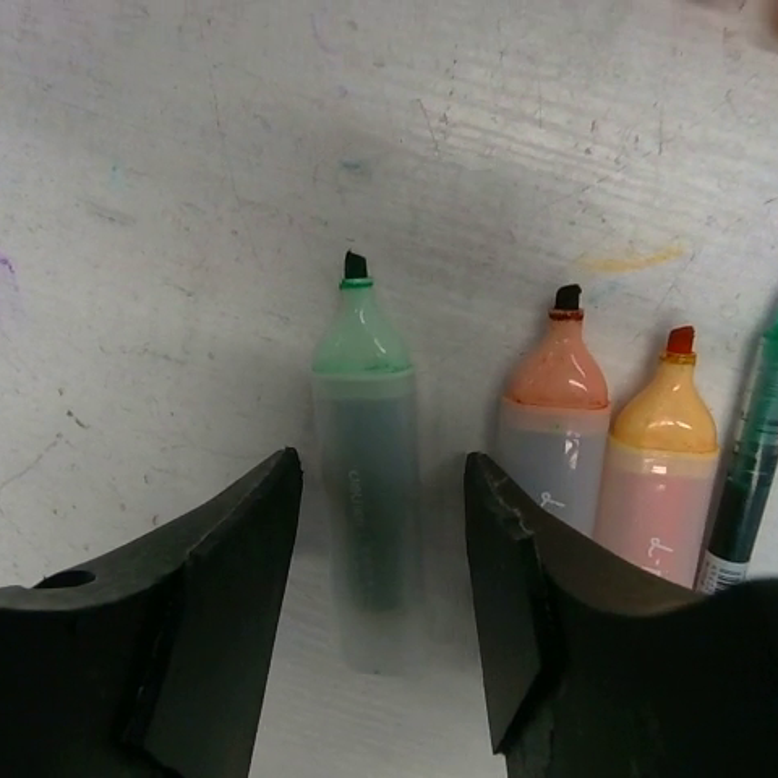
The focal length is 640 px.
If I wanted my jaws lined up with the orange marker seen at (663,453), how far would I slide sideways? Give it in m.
right by 0.060 m
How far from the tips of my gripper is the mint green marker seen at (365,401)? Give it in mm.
approx. 19 mm
